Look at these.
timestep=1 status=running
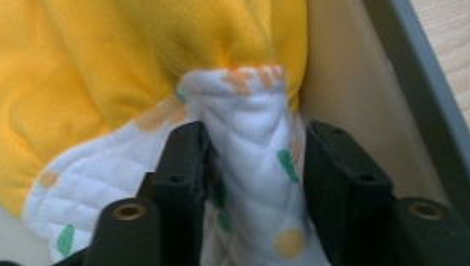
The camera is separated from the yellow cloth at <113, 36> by 12.0 centimeters.
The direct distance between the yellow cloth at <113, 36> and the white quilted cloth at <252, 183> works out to 7.1 centimeters.
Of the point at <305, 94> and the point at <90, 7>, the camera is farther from the point at <305, 94>.
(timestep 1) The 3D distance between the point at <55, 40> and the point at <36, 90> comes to 2.1 centimeters.
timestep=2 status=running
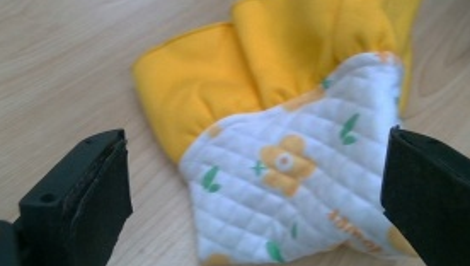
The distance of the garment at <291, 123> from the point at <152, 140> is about 8.9 centimeters.
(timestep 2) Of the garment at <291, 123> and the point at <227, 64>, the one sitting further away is the point at <227, 64>.
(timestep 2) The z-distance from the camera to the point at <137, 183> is 21.5 centimeters.
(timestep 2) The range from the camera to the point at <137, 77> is 22.8 centimeters.
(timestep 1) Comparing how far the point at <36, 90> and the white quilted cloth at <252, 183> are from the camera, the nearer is the white quilted cloth at <252, 183>.
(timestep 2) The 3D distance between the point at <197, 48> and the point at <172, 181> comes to 8.3 centimeters.
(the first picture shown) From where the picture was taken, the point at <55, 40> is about 13.7 centimeters away.
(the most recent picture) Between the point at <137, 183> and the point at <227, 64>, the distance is 9.0 centimeters.
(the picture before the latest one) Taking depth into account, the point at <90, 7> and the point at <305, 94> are 8.3 centimeters apart.
